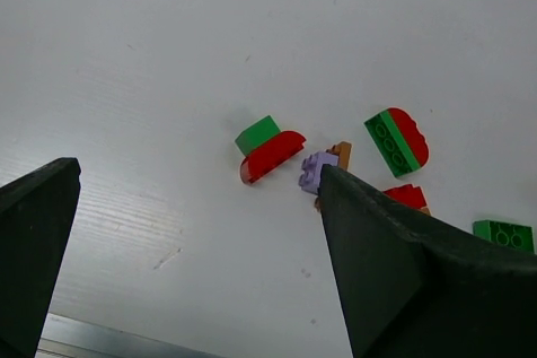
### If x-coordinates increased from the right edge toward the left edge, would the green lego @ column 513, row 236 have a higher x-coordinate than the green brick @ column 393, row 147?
no

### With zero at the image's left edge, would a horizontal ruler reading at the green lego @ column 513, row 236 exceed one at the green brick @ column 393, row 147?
yes

